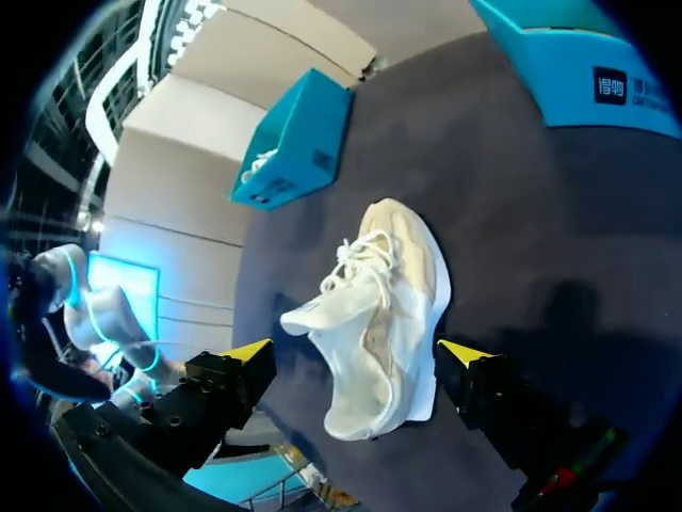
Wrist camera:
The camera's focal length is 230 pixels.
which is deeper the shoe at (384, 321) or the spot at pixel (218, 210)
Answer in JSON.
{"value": "spot at pixel (218, 210)"}
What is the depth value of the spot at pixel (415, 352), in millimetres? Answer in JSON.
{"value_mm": 196}
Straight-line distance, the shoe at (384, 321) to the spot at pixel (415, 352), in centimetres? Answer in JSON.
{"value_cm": 4.7}
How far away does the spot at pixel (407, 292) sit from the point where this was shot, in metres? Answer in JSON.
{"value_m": 0.213}
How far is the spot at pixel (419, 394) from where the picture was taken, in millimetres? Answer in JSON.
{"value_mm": 211}
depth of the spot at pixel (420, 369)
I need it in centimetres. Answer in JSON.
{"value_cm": 20.8}
